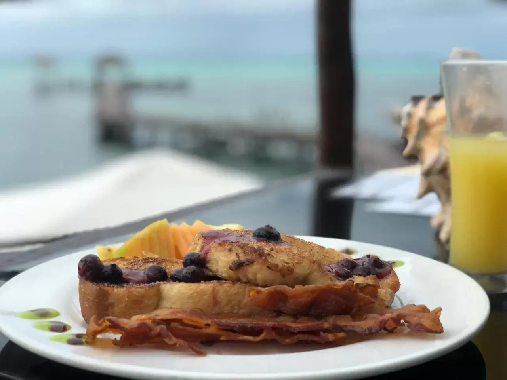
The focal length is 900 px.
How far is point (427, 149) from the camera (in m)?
0.725
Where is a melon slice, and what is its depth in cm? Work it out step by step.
Location: (160, 240)
Edge pixels: (97, 254), (241, 226)
Size in the image = √((241 − 97)² + (254 − 226)²) = 147 px
True size ≈ 10.1 cm
Distance = focal length × true size / size in the image = 900 × 10.1 / 147 = 61.8 cm
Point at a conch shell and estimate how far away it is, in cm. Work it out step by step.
Location: (437, 137)
Edge pixels: (431, 225), (469, 50)
Size in the image = √((469 − 431)² + (225 − 50)²) = 179 px
True size ≈ 14.3 cm
Distance = focal length × true size / size in the image = 900 × 14.3 / 179 = 71.9 cm
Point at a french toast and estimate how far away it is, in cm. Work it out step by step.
Location: (238, 279)
Edge pixels: (81, 282), (395, 276)
Size in the image = √((395 − 81)² + (282 − 276)²) = 314 px
True size ≈ 16.7 cm
Distance = focal length × true size / size in the image = 900 × 16.7 / 314 = 47.9 cm
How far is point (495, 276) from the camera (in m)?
0.607
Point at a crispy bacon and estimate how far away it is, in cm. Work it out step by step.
Location: (256, 327)
Edge pixels: (86, 332), (438, 322)
Size in the image = √((438 − 86)² + (332 − 322)²) = 352 px
True size ≈ 17.5 cm
Distance = focal length × true size / size in the image = 900 × 17.5 / 352 = 44.7 cm
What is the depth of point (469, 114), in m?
0.605
